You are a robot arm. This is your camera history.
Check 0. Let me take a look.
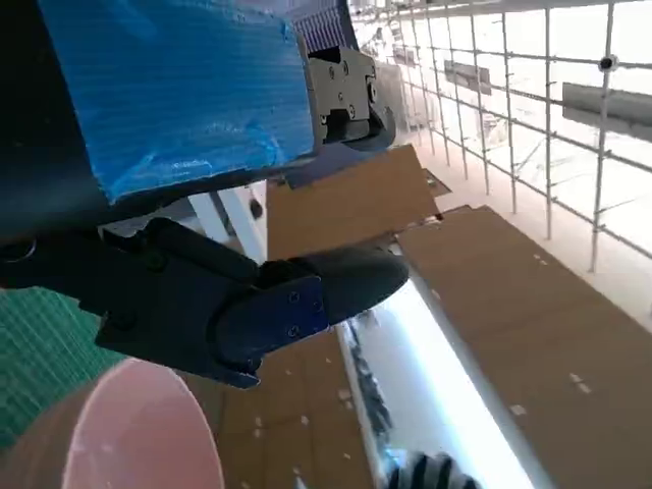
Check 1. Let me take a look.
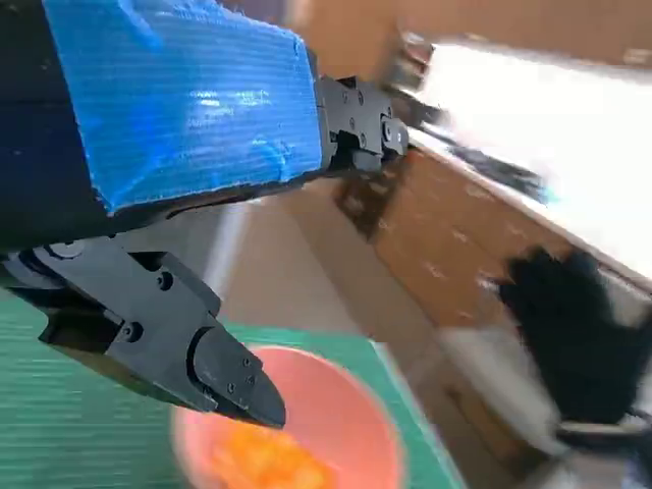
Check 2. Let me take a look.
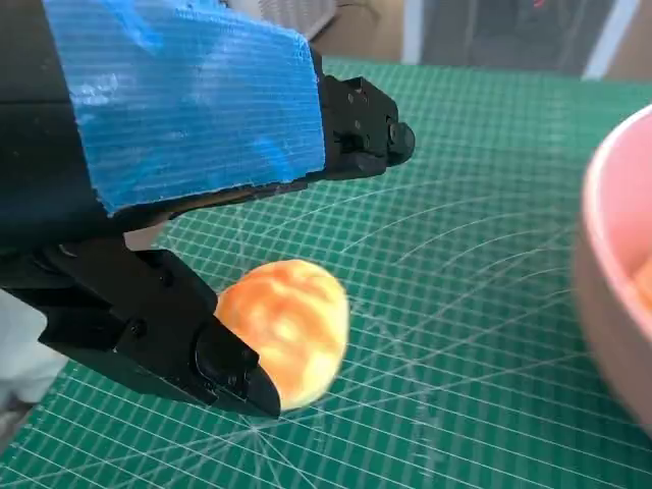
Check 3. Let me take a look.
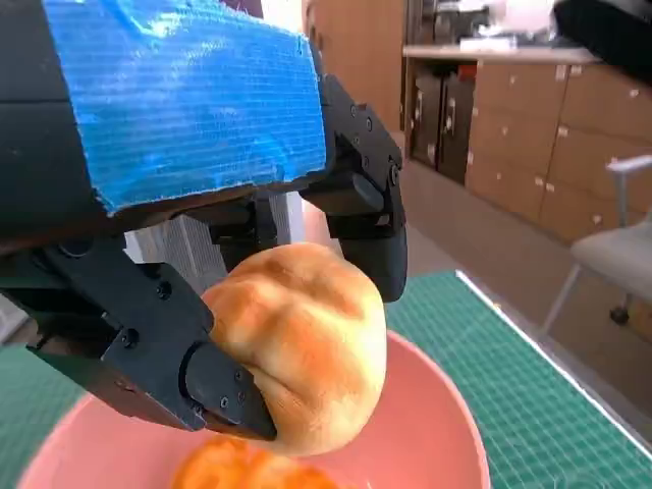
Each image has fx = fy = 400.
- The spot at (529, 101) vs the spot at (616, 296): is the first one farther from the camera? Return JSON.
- {"value": true}
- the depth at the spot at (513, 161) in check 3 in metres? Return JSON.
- {"value_m": 2.20}
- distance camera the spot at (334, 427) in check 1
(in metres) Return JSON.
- {"value_m": 0.42}
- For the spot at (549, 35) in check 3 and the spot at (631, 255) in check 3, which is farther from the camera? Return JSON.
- {"value": "spot at (549, 35) in check 3"}
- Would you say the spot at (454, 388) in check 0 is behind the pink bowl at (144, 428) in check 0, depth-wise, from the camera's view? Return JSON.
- {"value": true}
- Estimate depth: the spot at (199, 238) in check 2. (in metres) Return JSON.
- {"value_m": 0.28}
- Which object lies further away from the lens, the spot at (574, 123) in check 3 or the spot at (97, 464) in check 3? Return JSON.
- {"value": "spot at (574, 123) in check 3"}
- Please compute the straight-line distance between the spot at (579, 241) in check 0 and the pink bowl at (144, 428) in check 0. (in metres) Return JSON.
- {"value_m": 3.52}
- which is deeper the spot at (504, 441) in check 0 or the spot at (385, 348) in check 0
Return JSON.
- {"value": "spot at (385, 348) in check 0"}
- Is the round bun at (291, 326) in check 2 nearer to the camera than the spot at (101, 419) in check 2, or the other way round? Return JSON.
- {"value": "round bun at (291, 326) in check 2"}
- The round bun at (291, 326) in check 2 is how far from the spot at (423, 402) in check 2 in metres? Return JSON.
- {"value_m": 0.08}
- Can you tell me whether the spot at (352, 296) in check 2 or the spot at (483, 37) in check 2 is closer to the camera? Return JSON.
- {"value": "spot at (352, 296) in check 2"}
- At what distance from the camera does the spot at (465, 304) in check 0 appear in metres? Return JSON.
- {"value_m": 2.64}
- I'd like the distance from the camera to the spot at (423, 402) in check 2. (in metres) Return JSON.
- {"value_m": 0.20}
